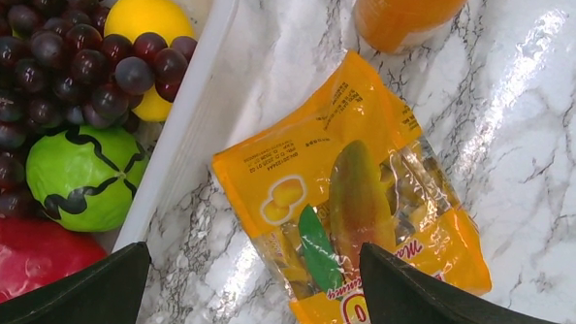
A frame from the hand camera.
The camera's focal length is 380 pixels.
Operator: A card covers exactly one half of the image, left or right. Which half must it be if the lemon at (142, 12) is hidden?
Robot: left
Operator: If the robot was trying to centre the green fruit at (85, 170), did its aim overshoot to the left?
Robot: no
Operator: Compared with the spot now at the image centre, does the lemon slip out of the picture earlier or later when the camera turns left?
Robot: later
